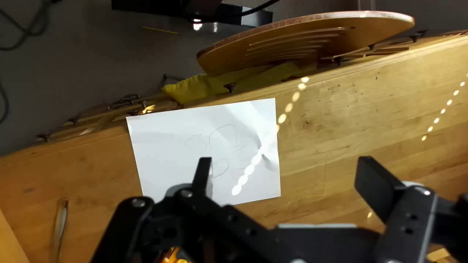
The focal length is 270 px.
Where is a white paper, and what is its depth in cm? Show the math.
Position in the image: (204, 142)
Edge pixels: (136, 166), (277, 148)
Size in pixels = √((277 − 136)² + (166 − 148)²) = 142 px
Real size ≈ 27.7 cm
Distance = focal length × real size ÷ size in pixels = 270 × 27.7 ÷ 142 = 52.7 cm
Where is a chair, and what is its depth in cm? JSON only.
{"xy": [307, 40], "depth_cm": 53.8}
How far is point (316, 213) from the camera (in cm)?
61.7
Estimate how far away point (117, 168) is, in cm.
49.6
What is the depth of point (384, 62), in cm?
54.5
